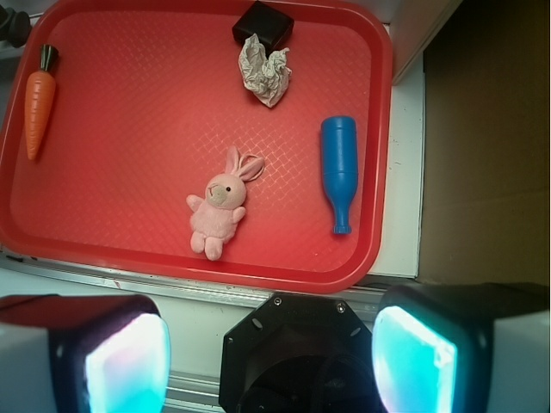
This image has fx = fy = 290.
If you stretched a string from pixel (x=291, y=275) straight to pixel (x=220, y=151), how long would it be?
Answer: 141 millimeters
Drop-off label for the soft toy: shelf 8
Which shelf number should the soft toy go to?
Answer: Shelf 8
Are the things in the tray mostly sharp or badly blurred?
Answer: Mostly sharp
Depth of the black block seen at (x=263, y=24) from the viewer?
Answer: 277 millimeters
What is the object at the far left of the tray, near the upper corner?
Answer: It is an orange carrot, apparently a toy.
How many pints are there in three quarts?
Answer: There are six pints in three quarts.
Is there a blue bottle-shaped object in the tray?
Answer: Yes, there is a blue bottle-shaped object in the tray.
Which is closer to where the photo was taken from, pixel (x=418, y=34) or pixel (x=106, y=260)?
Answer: pixel (x=418, y=34)
